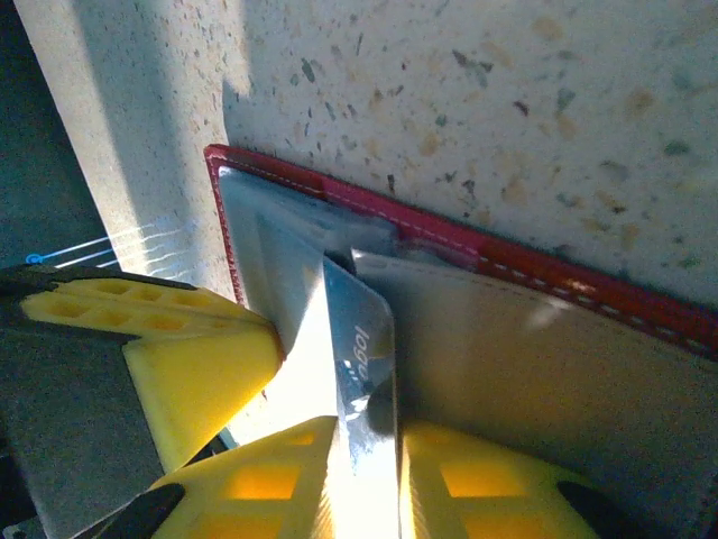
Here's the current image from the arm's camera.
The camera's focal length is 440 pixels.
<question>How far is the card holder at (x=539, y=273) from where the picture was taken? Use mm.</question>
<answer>It's roughly 60 mm from the lens.</answer>
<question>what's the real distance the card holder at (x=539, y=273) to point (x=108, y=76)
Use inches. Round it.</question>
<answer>I'd say 10 in.</answer>
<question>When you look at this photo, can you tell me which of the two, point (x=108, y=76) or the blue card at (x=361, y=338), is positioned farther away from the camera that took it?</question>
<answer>Point (x=108, y=76) is farther.</answer>
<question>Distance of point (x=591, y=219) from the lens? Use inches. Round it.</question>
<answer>Its depth is about 2 in.</answer>
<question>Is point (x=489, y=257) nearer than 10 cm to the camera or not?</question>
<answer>Yes.</answer>
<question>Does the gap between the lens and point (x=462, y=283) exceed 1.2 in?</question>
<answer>Yes.</answer>
